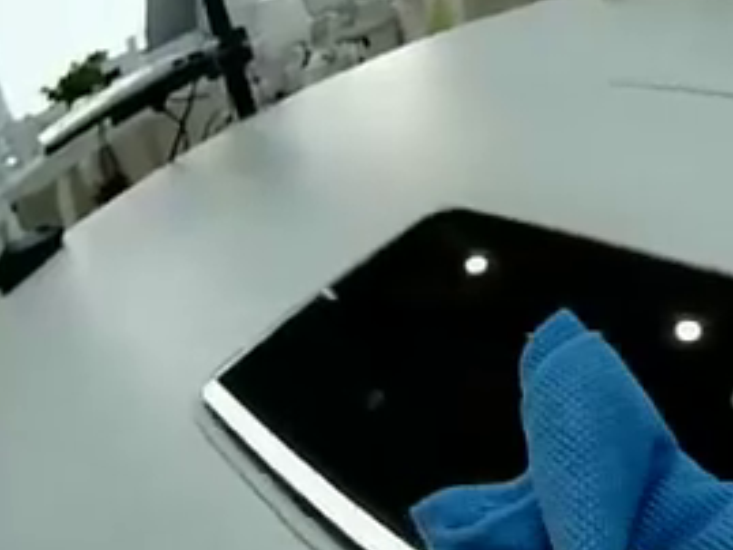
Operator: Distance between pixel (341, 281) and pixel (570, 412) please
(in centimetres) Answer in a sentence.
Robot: The distance from pixel (341, 281) to pixel (570, 412) is 16.8 cm.
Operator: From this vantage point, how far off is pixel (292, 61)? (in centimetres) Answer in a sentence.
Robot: The camera is separated from pixel (292, 61) by 489.3 cm.
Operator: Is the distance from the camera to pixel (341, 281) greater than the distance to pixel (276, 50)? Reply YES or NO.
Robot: NO
